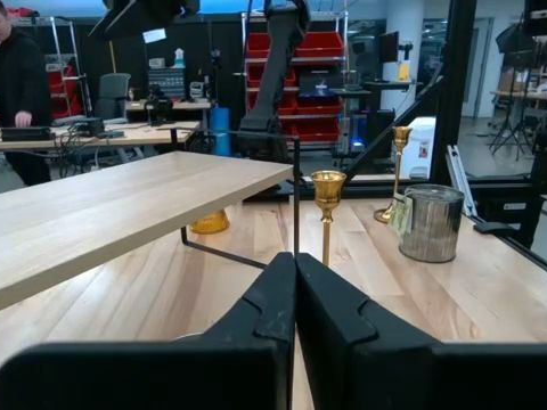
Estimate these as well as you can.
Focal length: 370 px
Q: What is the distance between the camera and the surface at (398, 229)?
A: 0.58 metres
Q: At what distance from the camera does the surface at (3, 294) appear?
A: 0.19 metres
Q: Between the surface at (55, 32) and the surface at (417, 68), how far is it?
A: 3.47 metres
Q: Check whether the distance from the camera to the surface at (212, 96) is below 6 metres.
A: yes
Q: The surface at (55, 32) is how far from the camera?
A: 3.23 metres
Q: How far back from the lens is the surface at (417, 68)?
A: 3.80 metres
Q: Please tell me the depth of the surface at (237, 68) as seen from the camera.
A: 3.63 metres
